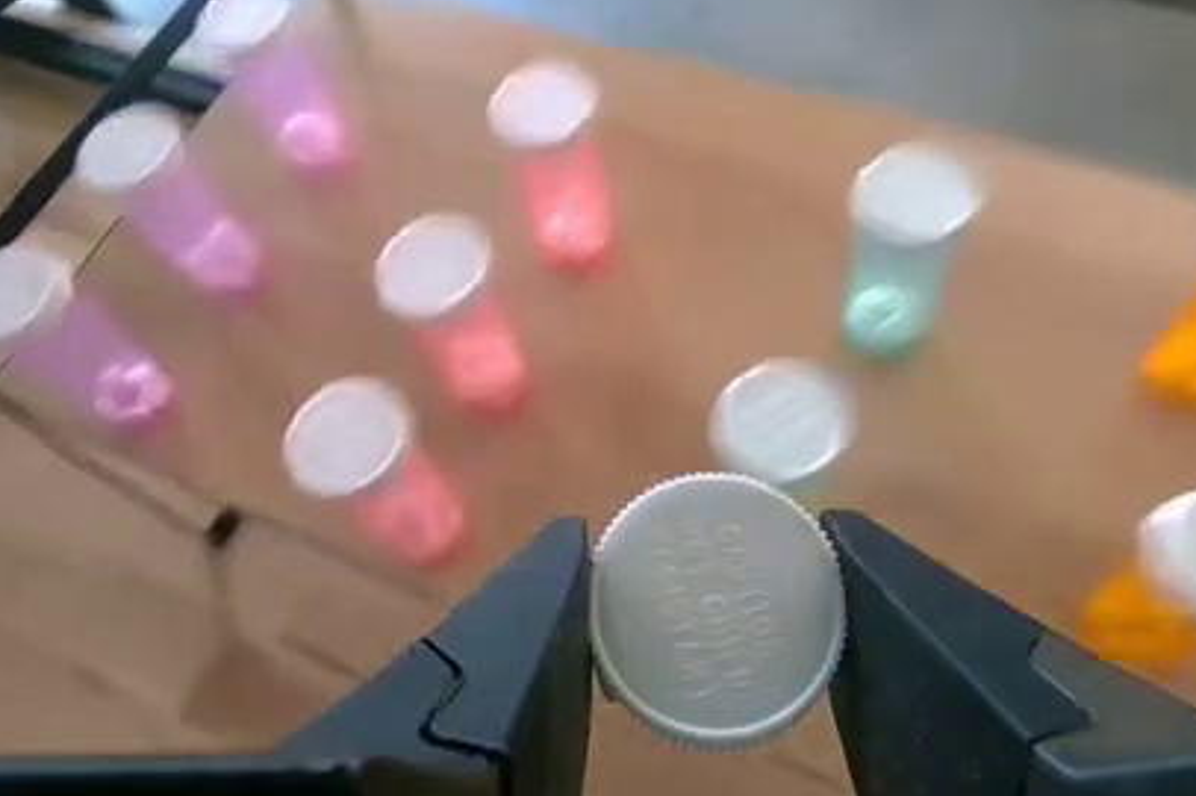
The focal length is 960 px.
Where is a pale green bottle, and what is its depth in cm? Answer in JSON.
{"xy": [782, 426], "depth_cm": 19.6}
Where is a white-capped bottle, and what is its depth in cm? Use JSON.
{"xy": [717, 608], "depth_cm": 9.4}
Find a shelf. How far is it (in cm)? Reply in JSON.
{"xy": [634, 125], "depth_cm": 31.9}
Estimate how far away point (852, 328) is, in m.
0.27
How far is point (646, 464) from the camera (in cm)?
26.3
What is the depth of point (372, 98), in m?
0.34
